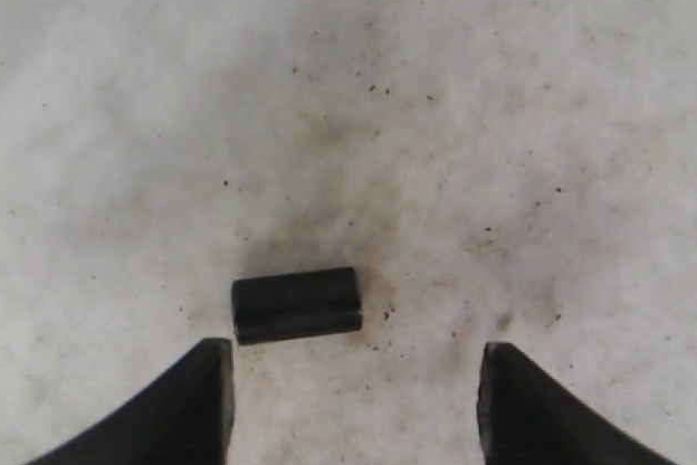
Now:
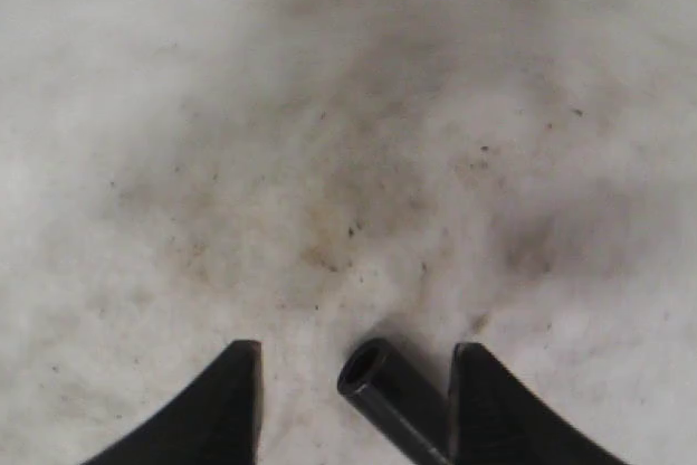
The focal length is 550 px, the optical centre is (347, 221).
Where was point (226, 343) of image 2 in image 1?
on the gripper
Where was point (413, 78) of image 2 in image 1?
[457, 186]
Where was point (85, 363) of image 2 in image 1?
hidden
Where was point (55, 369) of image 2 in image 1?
hidden
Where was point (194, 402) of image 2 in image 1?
on the gripper
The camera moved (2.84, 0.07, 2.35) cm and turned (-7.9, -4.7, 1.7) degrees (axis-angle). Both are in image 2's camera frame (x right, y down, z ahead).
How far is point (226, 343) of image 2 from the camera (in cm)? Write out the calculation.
Same point in image 1: it moves with the camera, so can't triangulate
Depth ≈ 14.8 cm
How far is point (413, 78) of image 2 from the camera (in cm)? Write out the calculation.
Same point in image 1: (457, 186)
Lens distortion: small
With the camera's turn undone = (457, 186) rotated by (7.9, 4.7, -1.7) degrees = (505, 103)
Parallax in x = 505 - 413 = 92 px
Pixels from centre = 505 - 347 = 158 px
Depth = (focal length · move right - pixels from centre · move ahead) / parallax = (550 · 2.84 - 158 · 2.35) / 92 = (1562 - 371.3) / 92 = 1190.7 / 92 = 12.9 cm
